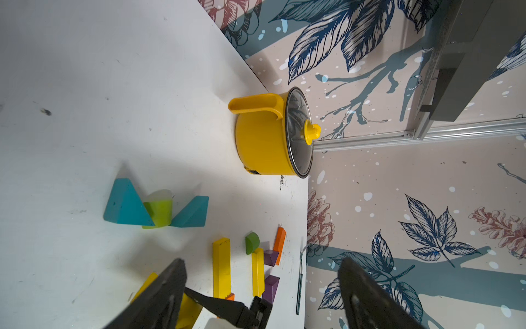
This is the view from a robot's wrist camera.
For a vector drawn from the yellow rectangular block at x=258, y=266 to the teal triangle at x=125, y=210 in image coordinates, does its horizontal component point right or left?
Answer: Left.
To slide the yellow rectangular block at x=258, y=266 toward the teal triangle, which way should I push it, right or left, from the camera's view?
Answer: Left.
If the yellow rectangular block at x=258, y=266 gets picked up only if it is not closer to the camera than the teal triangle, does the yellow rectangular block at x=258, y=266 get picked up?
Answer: Yes.
